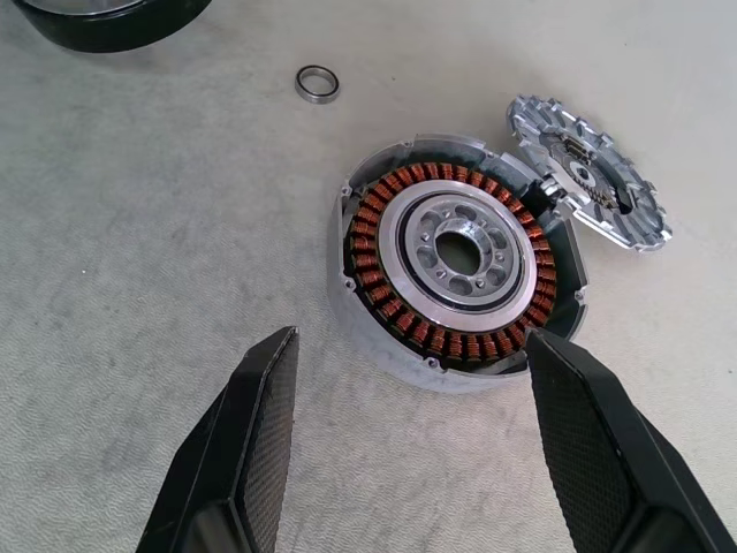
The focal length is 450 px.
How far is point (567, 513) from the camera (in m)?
0.08
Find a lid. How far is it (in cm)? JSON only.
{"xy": [587, 175], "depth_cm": 20.7}
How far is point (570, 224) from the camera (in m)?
0.18
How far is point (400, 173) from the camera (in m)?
0.17
